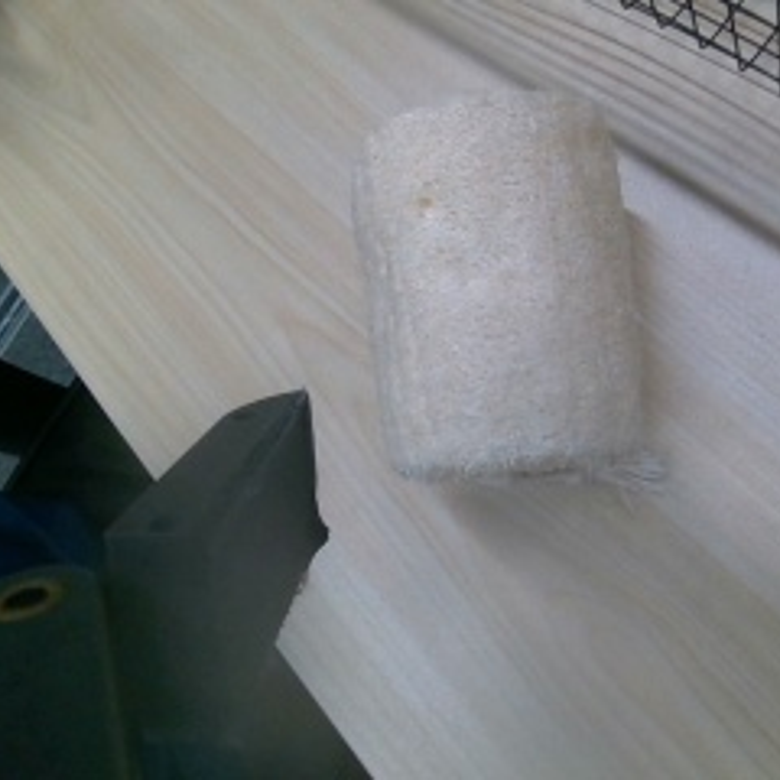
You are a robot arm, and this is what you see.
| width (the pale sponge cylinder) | 5.6 centimetres |
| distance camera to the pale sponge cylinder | 14.3 centimetres |
